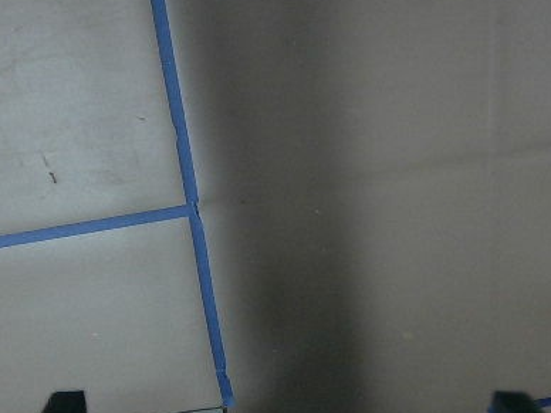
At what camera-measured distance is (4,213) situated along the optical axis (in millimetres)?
494

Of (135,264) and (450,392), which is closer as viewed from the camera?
(135,264)

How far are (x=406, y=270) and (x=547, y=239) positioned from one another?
0.389ft

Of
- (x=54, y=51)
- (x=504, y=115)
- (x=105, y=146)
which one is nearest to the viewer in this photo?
(x=54, y=51)

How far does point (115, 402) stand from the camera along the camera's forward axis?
0.570 meters

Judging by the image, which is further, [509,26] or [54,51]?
[509,26]

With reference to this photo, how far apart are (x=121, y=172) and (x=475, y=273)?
0.303 meters

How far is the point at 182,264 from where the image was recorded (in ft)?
1.738

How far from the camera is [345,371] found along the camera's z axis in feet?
1.931

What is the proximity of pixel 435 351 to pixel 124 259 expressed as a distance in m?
0.281

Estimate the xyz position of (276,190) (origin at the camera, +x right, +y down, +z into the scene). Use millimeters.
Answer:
(0, -12, 517)

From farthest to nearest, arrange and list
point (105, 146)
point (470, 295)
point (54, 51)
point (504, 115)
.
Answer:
point (470, 295)
point (504, 115)
point (105, 146)
point (54, 51)

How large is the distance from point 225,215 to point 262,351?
5.13 inches

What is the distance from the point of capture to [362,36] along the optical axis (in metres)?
0.482

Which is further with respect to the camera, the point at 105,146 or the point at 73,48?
the point at 105,146

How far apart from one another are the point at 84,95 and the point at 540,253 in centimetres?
38.9

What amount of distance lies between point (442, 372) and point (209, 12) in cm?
37.1

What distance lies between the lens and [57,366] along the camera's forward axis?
0.550 metres

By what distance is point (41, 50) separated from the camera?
452 mm

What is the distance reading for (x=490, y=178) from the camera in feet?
1.770

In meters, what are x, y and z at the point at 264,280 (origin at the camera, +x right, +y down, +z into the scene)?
(-0.009, 0.060, 0.545)

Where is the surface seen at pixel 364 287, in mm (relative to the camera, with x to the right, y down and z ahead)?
(73, 67, 560)

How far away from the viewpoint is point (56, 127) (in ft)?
1.556
